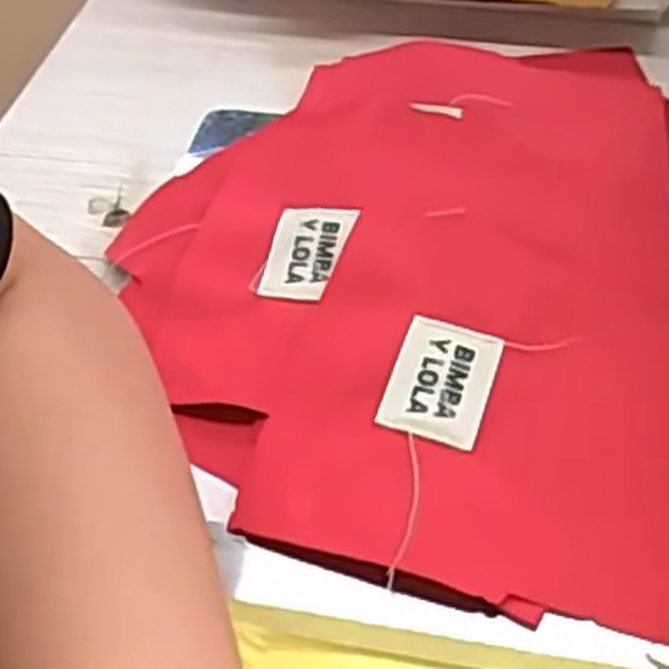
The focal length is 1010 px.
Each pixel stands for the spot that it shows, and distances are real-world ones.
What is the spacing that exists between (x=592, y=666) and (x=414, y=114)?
25.6cm

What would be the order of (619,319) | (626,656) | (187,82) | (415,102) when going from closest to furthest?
(626,656), (619,319), (415,102), (187,82)

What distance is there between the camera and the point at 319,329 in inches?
14.98

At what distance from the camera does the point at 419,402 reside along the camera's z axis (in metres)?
0.36

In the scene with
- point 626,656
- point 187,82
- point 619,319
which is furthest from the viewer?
point 187,82

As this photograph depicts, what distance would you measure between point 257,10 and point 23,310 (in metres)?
0.37

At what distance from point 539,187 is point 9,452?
0.27 meters

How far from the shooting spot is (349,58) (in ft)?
1.75

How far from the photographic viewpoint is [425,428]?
0.36 meters

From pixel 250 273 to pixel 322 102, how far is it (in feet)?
0.42

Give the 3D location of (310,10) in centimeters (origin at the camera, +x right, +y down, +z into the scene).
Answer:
(-1.4, -19.2, 58.3)

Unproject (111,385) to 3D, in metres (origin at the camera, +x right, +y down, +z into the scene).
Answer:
(-0.060, 0.014, 0.276)

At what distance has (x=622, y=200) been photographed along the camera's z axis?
43.2 cm

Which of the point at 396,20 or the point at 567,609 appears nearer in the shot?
the point at 567,609

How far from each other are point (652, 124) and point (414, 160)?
127 mm

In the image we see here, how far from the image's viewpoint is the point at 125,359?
11.37 inches

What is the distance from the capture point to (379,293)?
0.39 m

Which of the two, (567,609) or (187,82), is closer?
(567,609)

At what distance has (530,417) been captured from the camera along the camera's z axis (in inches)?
14.28

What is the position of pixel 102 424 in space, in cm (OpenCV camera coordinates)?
(-6.0, 2.3, 26.5)

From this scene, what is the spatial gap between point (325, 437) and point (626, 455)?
4.06 inches

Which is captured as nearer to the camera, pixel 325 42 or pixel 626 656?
pixel 626 656

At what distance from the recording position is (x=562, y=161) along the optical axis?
1.488 feet
